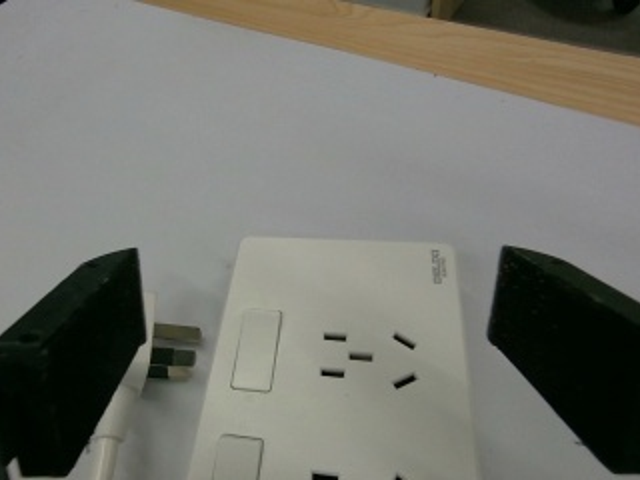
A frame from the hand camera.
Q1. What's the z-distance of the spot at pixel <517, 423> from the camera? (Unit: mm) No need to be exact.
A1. 157 millimeters.

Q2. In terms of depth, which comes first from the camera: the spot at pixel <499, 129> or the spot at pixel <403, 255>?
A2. The spot at pixel <403, 255>.

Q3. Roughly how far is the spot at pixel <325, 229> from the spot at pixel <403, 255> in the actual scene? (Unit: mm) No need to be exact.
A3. 50 millimeters.

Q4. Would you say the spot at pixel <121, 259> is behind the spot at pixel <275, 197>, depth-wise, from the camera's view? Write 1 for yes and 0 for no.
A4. 0

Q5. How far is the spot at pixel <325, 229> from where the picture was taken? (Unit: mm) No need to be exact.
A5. 209 millimeters.

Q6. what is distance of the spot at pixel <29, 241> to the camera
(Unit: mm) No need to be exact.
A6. 216 millimeters.

